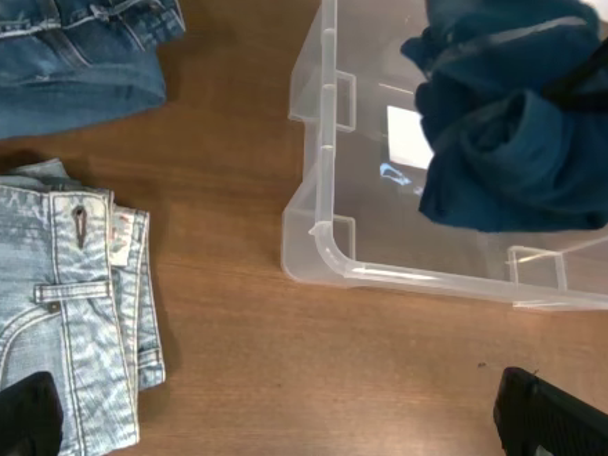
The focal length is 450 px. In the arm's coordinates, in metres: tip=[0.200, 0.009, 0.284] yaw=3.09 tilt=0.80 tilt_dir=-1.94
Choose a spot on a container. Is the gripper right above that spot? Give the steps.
Container: pixel (361, 242)
Spot straight below the gripper: (167, 375)
Gap right in the image ≈ 0.183 m
Gap up in the image ≈ 0.132 m
Image right, in the arm's axes = (cos(yaw), sin(yaw)) = (cos(3.09), sin(3.09)) = (-0.999, 0.052)
Image up, in the arm's axes = (-sin(yaw), cos(yaw)) = (-0.052, -0.999)
Move = gap right × image right + gap up × image up = 0.183 × (-0.999, 0.052) + 0.132 × (-0.052, -0.999) = (-0.190, -0.122) m
Goal = tip + move = (0.200, 0.009) + (-0.190, -0.122) = (0.010, -0.113) m
Distance to move = √((-0.190)² + (-0.122)²) = 0.226 m
Lined up (within 0.02 m)? 0.226 ≥ 0.02, so no
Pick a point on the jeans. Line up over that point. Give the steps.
Jeans: pixel (14, 60)
Spot straight below the gripper: (167, 375)
Gap right in the image ≈ -0.136 m
Gap up in the image ≈ 0.224 m
Image right, in the arm's axes = (cos(yaw), sin(yaw)) = (cos(3.09), sin(3.09)) = (-0.999, 0.052)
Image up, in the arm's axes = (-sin(yaw), cos(yaw)) = (-0.052, -0.999)
Move = gap right × image right + gap up × image up = -0.136 × (-0.999, 0.052) + 0.224 × (-0.052, -0.999) = (0.124, -0.231) m
Goal = tip + move = (0.200, 0.009) + (0.124, -0.231) = (0.324, -0.222) m
Distance to move = √(0.124² + (-0.231)²) = 0.262 m
Lined up before moving (within 0.02 m)? 0.262 ≥ 0.02, so no
